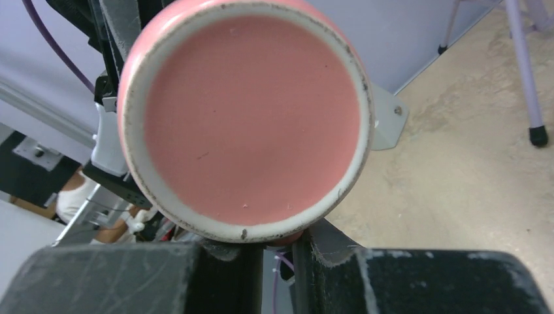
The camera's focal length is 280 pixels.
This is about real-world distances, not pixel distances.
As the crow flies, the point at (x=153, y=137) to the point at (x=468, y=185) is 19.3 in.
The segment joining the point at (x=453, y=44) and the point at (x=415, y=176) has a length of 13.4 in.
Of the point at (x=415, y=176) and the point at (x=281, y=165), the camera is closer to the point at (x=281, y=165).
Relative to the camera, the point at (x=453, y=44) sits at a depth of 24.8 in.
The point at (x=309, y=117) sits 2.8 in from the camera.
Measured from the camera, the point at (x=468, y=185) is 17.2 in away.
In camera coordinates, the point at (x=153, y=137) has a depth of 2.6 in.
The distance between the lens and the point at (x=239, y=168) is 2.9 in.
